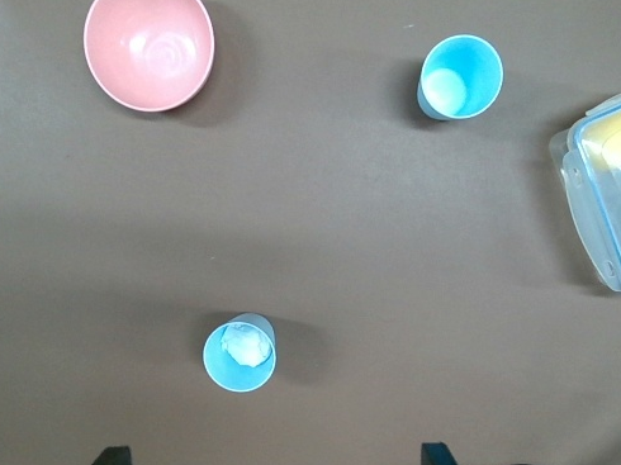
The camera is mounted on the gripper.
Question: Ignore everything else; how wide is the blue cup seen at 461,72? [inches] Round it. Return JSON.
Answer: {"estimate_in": 3}

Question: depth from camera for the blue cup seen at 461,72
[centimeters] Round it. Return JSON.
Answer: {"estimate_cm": 52}

